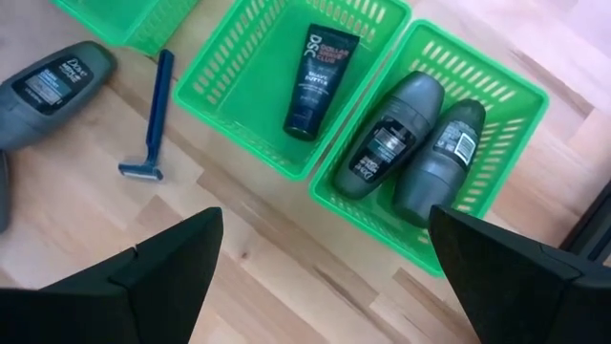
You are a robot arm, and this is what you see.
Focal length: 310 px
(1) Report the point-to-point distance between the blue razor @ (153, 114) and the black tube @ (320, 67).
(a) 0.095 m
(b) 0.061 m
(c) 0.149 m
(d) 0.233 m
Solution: (c)
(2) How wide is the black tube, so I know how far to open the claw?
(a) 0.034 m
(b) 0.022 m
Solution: (a)
